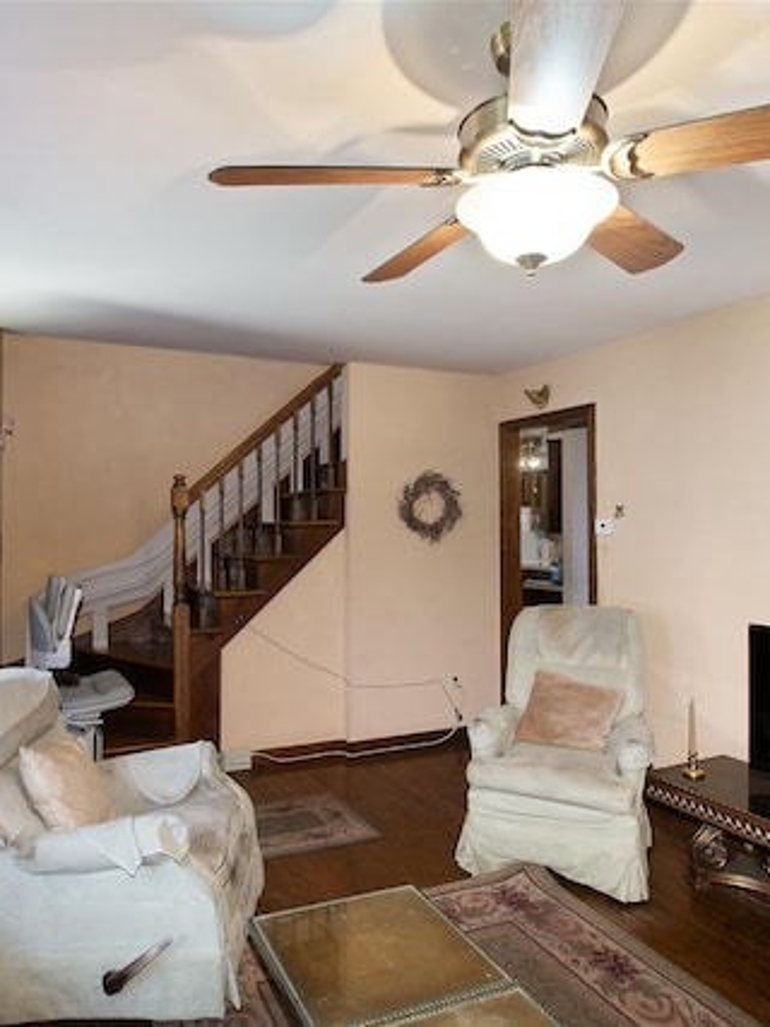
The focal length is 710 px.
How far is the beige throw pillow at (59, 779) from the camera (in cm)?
214.3
